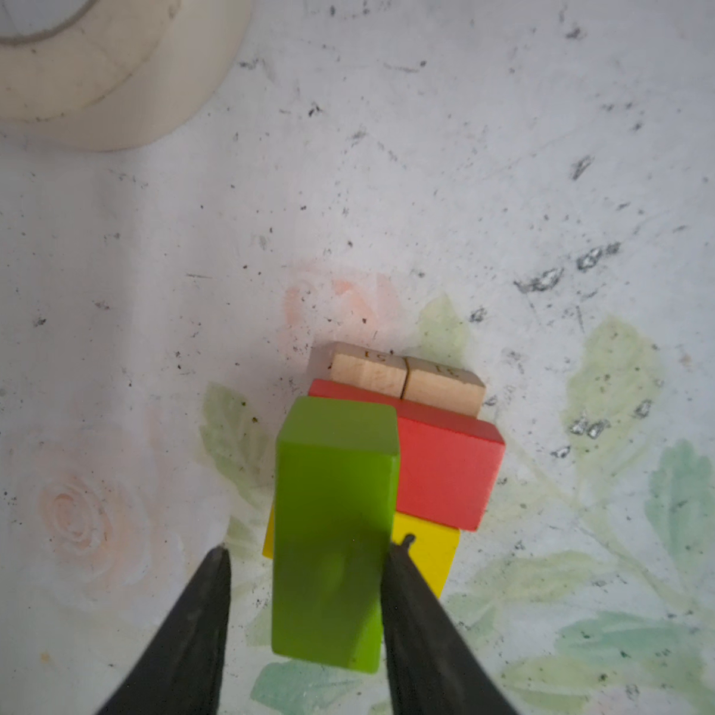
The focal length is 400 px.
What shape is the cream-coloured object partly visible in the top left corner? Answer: A round ring
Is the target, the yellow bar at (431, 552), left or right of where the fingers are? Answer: right
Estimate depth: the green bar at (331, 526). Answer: approximately 3.8 inches
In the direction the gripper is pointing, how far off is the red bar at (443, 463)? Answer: approximately 1.2 inches
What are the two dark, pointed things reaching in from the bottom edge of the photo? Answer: They are the fingers of a gripper.
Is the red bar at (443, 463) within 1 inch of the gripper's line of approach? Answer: no
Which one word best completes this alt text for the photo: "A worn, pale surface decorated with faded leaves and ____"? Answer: Flowers
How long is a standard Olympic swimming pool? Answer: 50 metres
